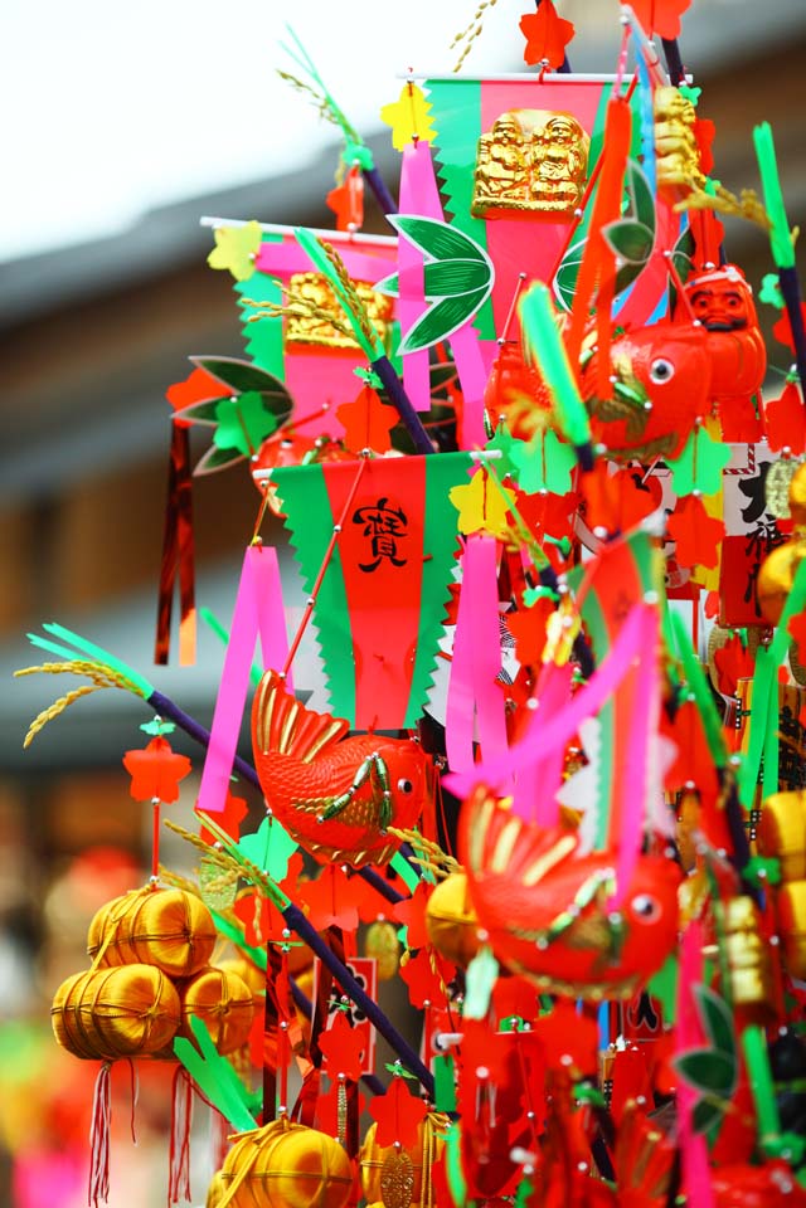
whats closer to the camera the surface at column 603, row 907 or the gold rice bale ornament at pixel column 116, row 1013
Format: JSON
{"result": "surface at column 603, row 907"}

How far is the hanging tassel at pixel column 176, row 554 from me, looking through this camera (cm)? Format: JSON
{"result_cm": 95.1}

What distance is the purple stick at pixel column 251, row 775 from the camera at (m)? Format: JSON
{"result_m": 0.902}

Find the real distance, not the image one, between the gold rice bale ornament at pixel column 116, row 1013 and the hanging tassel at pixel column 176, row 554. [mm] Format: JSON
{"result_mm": 204}

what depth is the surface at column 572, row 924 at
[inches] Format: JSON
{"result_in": 25.6}

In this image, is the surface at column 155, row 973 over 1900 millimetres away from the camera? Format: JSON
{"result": false}

